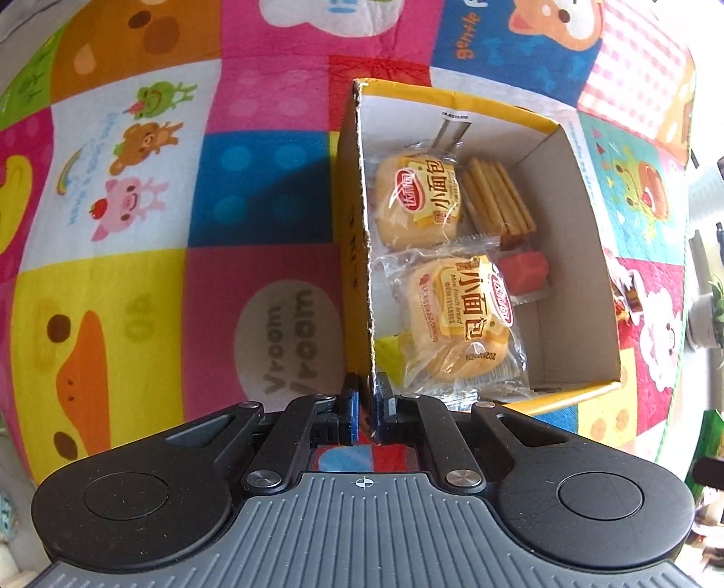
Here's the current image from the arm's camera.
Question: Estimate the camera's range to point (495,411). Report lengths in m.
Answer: The depth is 0.09 metres.

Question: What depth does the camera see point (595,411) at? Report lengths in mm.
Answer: About 240 millimetres from the camera.

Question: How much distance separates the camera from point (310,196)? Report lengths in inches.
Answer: Close to 9 inches.

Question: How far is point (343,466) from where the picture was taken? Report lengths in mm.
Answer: It's 196 millimetres away.

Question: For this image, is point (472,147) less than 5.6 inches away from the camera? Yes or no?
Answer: No.

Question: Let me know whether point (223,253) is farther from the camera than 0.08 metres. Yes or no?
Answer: Yes.

